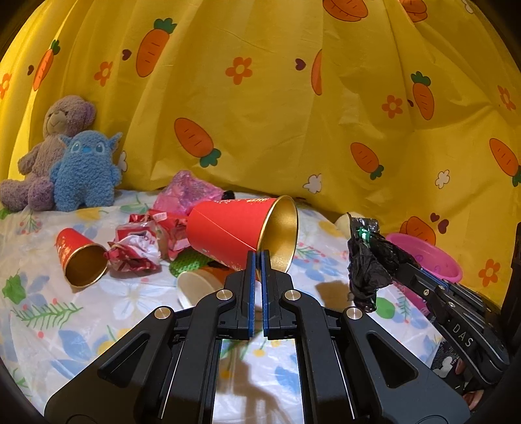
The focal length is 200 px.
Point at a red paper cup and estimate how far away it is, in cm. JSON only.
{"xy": [223, 230], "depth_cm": 14.6}
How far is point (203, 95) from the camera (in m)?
0.464
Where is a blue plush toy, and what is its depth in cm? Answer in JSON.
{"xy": [93, 173], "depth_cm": 33.0}
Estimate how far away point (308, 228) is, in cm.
49.1
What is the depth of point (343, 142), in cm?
59.6
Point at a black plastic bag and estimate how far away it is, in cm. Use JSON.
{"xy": [375, 259], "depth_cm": 15.8}
